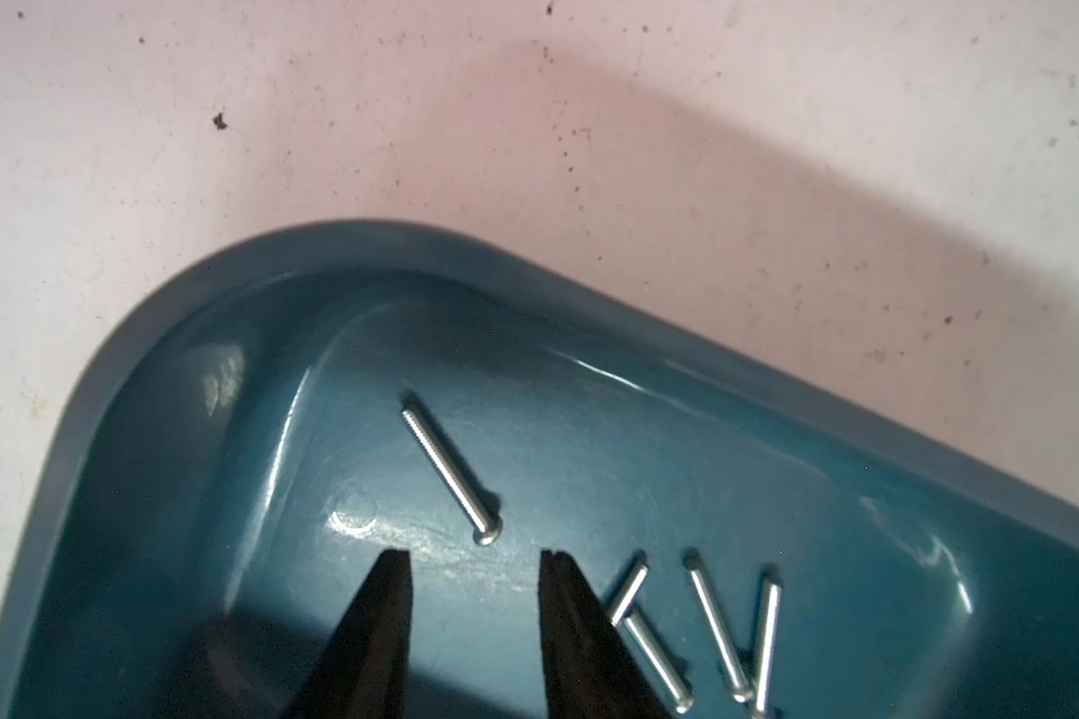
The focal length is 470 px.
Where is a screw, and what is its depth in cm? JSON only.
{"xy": [485, 522], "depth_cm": 13.9}
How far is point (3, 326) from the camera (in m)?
0.13
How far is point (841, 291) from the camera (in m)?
0.13
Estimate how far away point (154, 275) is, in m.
0.13
